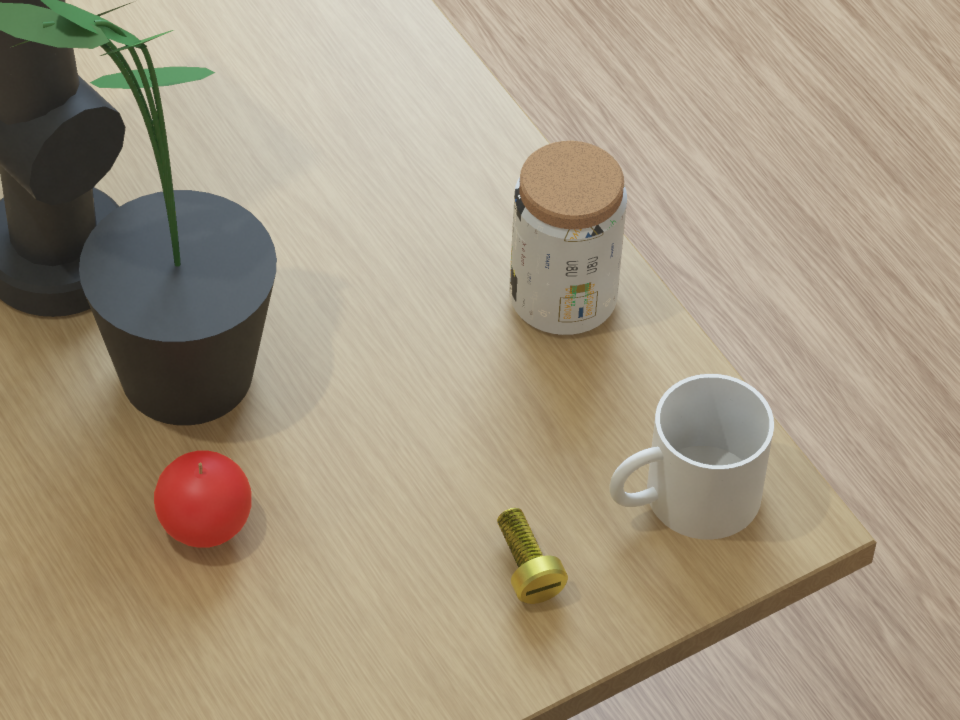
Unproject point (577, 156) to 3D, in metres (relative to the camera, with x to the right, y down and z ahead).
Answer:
(0.070, -0.147, 2.200)

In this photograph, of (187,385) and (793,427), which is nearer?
(187,385)

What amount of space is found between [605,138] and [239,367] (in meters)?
1.319

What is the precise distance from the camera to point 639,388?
7.360 feet

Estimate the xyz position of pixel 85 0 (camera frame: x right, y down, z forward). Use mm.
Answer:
(-319, -291, 2471)

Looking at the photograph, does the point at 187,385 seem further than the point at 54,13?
Yes

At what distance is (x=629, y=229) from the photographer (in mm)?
3346

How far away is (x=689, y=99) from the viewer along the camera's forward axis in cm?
346.7

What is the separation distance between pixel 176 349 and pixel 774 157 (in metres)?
1.430

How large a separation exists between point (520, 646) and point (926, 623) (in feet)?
3.373

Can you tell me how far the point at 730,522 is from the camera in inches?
84.68

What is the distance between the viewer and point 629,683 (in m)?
2.113

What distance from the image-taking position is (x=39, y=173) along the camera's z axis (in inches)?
84.13

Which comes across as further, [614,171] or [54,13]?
[614,171]

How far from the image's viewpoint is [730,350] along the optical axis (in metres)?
3.247

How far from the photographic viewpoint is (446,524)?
2164 millimetres

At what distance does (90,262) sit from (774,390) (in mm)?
1226
